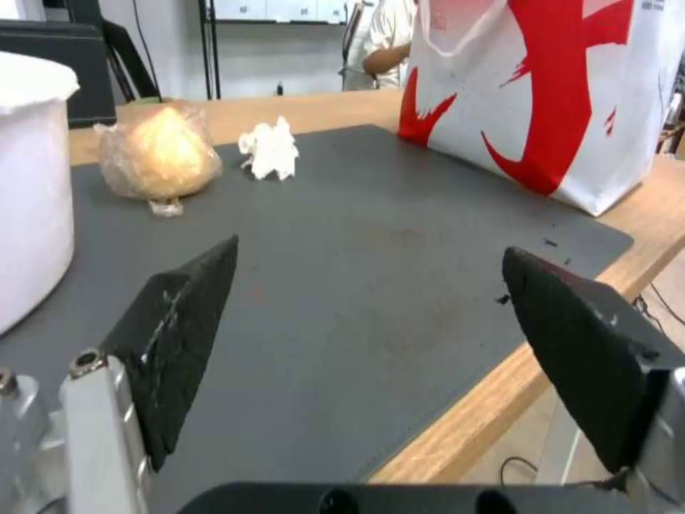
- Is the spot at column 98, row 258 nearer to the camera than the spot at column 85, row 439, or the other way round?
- The spot at column 85, row 439
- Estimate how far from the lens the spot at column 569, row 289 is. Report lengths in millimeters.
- About 92 mm
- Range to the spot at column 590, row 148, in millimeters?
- About 348 mm
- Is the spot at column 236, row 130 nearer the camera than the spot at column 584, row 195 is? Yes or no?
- No
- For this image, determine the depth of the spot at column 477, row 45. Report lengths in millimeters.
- About 376 mm
